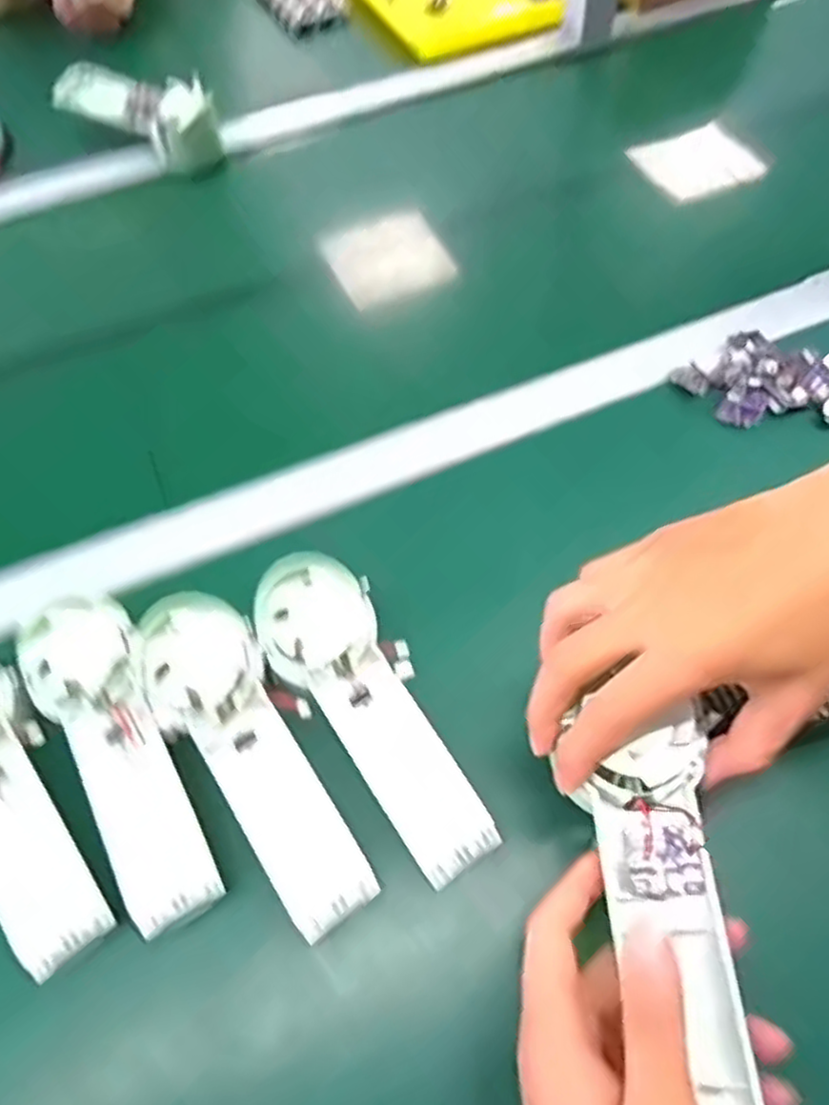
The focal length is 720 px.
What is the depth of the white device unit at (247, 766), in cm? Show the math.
Edge pixels: (164, 597), (332, 929)
Real span: about 19.2 cm
Apparent span = sqrt((332 - 164)^2 + (929 - 597)^2) = 372 px
Distance = focal length * real span / apparent span = 720 * 19.2 / 372 = 37.2 cm
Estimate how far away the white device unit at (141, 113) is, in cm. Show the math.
Edge pixels: (52, 106), (218, 128)
Real span: about 16.1 cm
Apparent span = sqrt((218 - 52)^2 + (128 - 106)^2) = 167 px
Distance = focal length * real span / apparent span = 720 * 16.1 / 167 = 69.4 cm
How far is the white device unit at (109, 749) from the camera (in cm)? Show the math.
Edge pixels: (60, 602), (173, 924)
Real span: about 17.6 cm
Apparent span = sqrt((173 - 60)^2 + (924 - 602)^2) = 341 px
Distance = focal length * real span / apparent span = 720 * 17.6 / 341 = 37.2 cm
